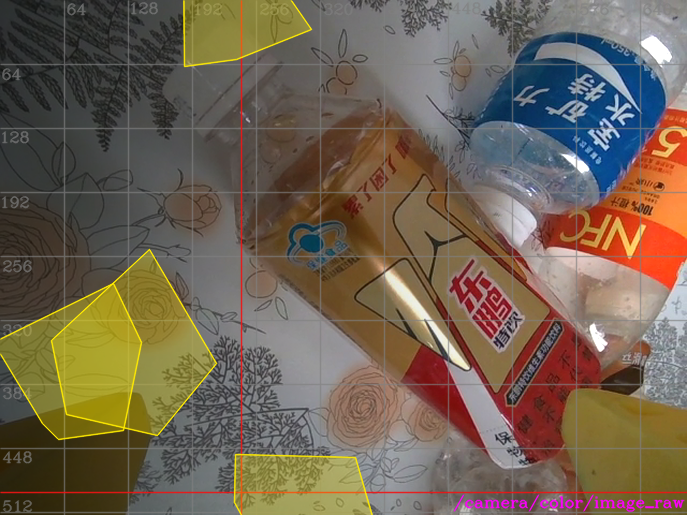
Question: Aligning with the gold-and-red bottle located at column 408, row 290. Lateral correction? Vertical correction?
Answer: 0.6 inches right, 0.5 inches up

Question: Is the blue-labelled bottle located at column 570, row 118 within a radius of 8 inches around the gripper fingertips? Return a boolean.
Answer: True

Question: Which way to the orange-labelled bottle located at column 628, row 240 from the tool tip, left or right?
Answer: Right

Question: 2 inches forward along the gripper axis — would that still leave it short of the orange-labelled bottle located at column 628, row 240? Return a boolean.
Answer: True

